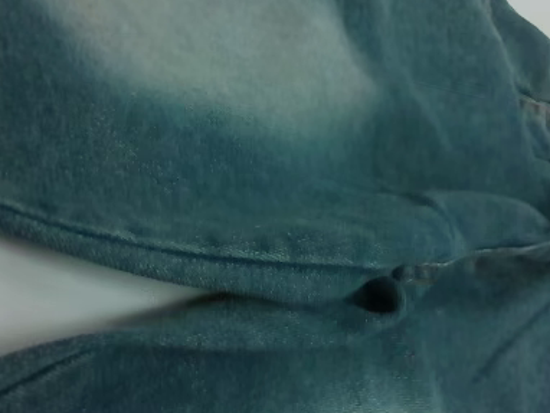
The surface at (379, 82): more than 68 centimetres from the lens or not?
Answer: No
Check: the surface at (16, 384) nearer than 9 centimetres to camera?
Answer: No
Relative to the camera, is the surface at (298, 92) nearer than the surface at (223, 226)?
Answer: No
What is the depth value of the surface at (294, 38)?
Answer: About 36 centimetres
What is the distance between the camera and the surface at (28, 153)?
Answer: About 23 centimetres
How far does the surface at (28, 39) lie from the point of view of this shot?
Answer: About 25 centimetres
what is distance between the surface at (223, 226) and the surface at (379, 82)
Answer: About 16 centimetres
